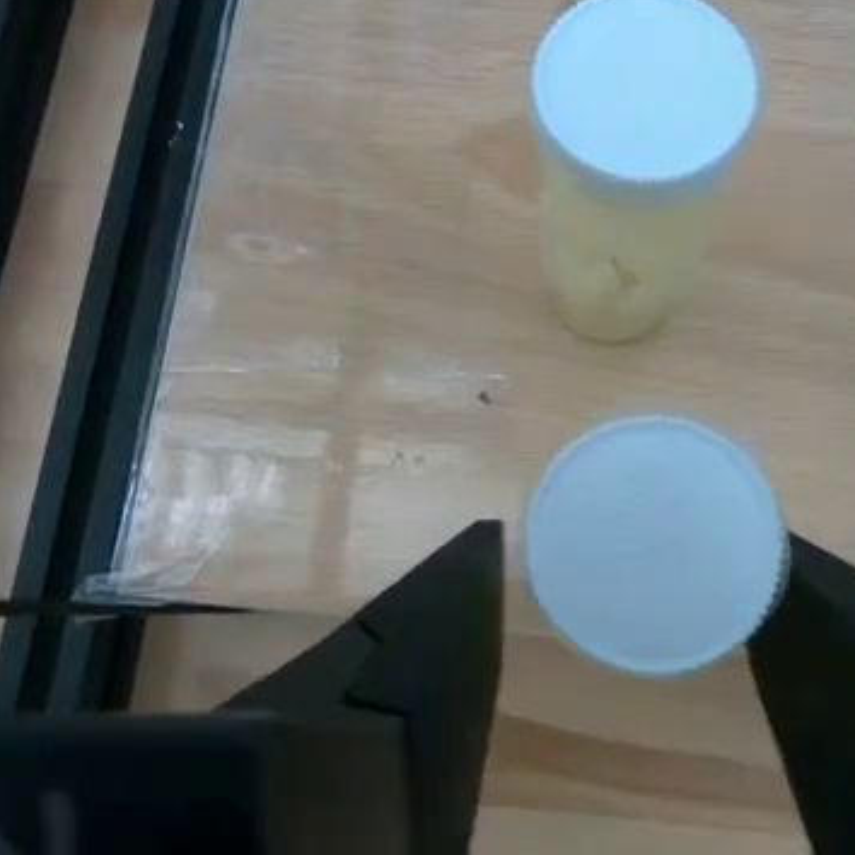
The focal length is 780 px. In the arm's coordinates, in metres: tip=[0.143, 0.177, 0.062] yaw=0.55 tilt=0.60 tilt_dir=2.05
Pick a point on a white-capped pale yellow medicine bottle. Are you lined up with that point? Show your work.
White-capped pale yellow medicine bottle: at (653, 547)
Going straight down, the gripper lands at: (617, 564)
Gap right in the picture ≈ -0.001 m
Gap up in the picture ≈ -0.001 m
Picture right, in the arm's axes = (cos(yaw), sin(yaw)) = (cos(0.55), sin(0.55)) = (0.853, 0.523)
Picture up, in the arm's axes = (-sin(yaw), cos(yaw)) = (-0.523, 0.853)
Move = gap right × picture right + gap up × picture up = -0.001 × (0.853, 0.523) + (-0.001) × (-0.523, 0.853) = (0.000, -0.001) m
Target = tip + move = (0.143, 0.177) + (0.000, -0.001) = (0.143, 0.176) m
Distance to move = √(0.000² + (-0.001)²) = 0.001 m
Lined up (within 0.02 m)? 0.001 < 0.02, so yes
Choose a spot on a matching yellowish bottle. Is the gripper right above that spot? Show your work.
Matching yellowish bottle: at (641, 153)
Going straight down, the gripper lands at: (617, 564)
Gap right in the picture ≈ -0.001 m
Gap up in the picture ≈ 0.044 m
Picture right, in the arm's axes = (cos(yaw), sin(yaw)) = (cos(0.55), sin(0.55)) = (0.853, 0.523)
Picture up, in the arm's axes = (-sin(yaw), cos(yaw)) = (-0.523, 0.853)
Move = gap right × picture right + gap up × picture up = -0.001 × (0.853, 0.523) + 0.044 × (-0.523, 0.853) = (-0.024, 0.037) m
Target = tip + move = (0.143, 0.177) + (-0.024, 0.037) = (0.119, 0.214) m
Distance to move = √((-0.024)² + 0.037²) = 0.044 m
Lined up (within 0.02 m)? 0.044 ≥ 0.02, so no
